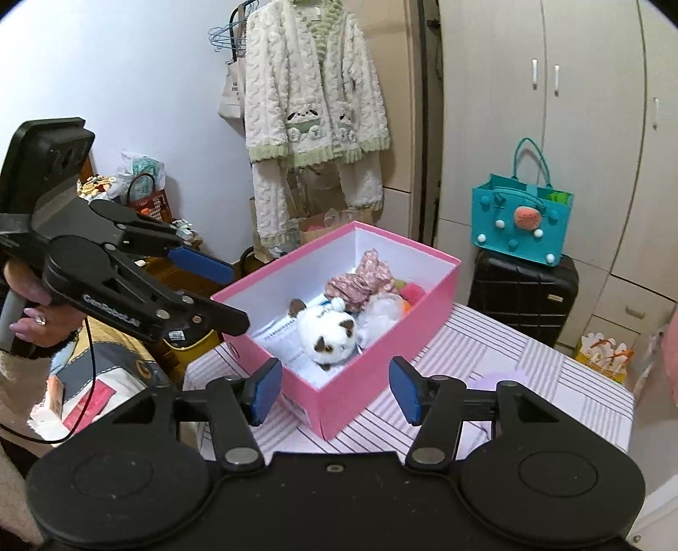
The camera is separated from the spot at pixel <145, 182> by 110.1 centimeters.
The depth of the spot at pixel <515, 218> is 76.9 centimeters.
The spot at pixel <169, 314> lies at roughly 15.7 centimeters from the camera.
